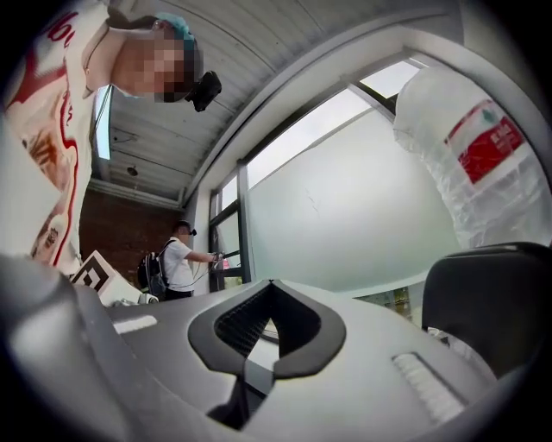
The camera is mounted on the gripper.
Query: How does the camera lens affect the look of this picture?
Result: The wide fisheye lens bends straight lines and leaves dark, rounded corners.
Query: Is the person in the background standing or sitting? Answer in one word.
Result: Standing
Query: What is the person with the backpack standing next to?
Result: A dark-framed window
Query: Camera-to-point at (293, 179) range in centimetres?
Result: 110.5 centimetres
